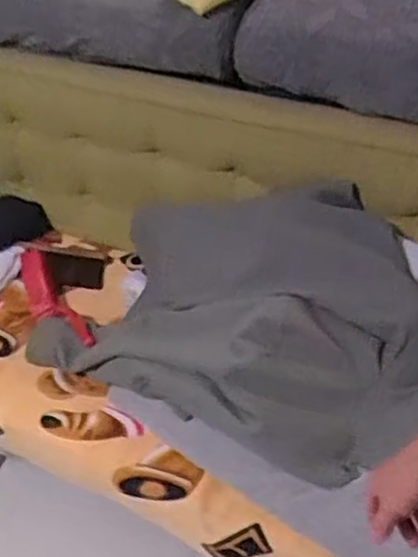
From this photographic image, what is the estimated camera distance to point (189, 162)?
4.602 feet

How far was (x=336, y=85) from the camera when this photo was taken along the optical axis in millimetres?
1231

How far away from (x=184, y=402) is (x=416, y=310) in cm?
40.5

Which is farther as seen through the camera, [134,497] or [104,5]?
[104,5]

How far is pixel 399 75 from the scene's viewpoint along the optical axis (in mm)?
1176

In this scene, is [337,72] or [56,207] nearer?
[337,72]

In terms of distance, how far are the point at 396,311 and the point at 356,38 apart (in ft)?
1.558

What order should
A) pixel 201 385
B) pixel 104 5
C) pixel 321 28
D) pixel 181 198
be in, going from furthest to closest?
pixel 181 198 > pixel 104 5 > pixel 321 28 > pixel 201 385

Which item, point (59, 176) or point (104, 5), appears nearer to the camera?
point (104, 5)

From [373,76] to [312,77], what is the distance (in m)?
0.108

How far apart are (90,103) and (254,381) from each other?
0.730m

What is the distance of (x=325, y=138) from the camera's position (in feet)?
4.058

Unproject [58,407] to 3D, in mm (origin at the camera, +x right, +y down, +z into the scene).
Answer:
(-278, 241, 1303)

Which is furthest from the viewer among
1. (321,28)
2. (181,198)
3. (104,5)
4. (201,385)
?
(181,198)

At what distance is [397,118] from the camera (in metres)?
1.164

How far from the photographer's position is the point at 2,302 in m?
1.495

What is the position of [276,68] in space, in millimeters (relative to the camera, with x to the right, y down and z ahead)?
(119, -370, 1231)

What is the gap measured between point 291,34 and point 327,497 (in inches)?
30.35

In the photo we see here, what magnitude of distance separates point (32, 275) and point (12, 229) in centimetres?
14.5

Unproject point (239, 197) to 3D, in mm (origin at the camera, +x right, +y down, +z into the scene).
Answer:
(63, -165, 1416)

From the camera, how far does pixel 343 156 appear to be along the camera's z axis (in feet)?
4.014

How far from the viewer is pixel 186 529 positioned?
115.7 centimetres

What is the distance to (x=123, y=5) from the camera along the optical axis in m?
1.306
